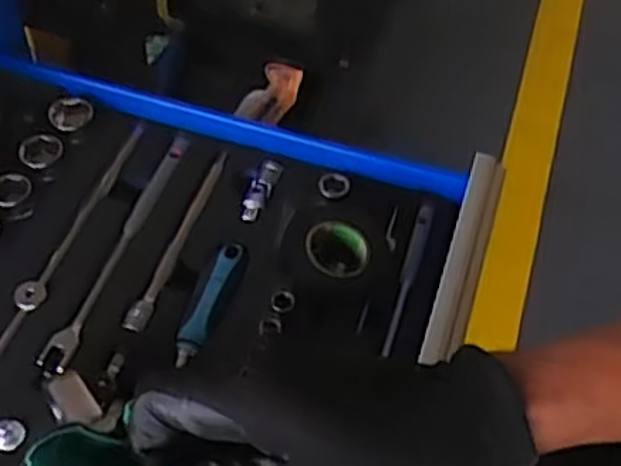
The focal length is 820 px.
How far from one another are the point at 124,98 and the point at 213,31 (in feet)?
3.36

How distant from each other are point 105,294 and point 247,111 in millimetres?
1076

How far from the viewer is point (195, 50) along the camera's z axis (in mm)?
1510

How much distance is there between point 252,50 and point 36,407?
1.19 metres

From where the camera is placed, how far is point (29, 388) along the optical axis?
0.44m

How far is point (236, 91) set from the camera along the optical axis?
154.0cm

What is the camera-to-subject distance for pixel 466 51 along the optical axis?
1.68 m

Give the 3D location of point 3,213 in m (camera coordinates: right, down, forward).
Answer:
(-0.184, -0.012, 0.490)

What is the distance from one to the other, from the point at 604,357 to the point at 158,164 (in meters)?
0.31

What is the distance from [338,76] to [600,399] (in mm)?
1393

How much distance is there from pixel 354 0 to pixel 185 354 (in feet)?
4.00

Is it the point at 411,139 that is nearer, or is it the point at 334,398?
the point at 334,398

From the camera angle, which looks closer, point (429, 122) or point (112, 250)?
point (112, 250)

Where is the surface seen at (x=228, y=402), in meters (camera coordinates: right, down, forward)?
(-0.032, 0.067, 0.322)

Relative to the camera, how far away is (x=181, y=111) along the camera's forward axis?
53.7 cm

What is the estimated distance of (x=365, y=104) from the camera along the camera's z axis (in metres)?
1.72

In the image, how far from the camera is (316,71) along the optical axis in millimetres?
1653

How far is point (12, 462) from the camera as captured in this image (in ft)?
1.36

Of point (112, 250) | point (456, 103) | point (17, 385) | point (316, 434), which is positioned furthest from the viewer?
point (456, 103)

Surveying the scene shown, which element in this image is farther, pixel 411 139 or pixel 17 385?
pixel 411 139

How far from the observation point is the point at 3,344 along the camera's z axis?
0.46m

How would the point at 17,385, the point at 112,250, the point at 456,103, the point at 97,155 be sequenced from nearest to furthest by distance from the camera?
the point at 17,385, the point at 112,250, the point at 97,155, the point at 456,103

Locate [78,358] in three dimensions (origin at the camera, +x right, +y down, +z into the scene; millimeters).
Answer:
(-129, 70, 453)
